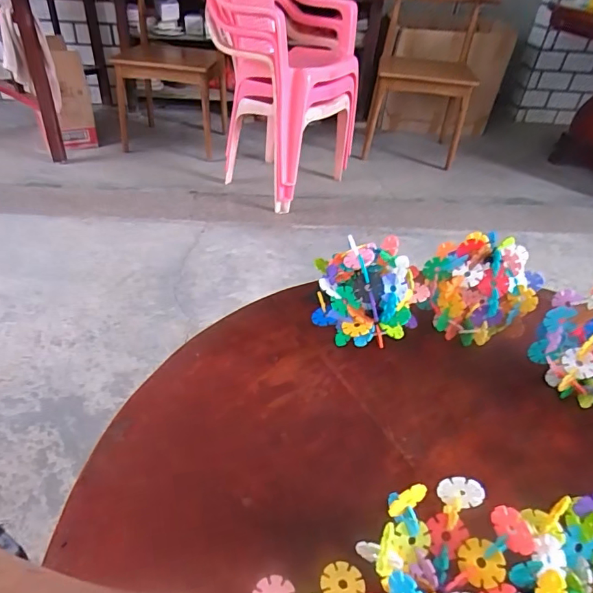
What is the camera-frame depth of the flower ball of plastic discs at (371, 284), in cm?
51.6
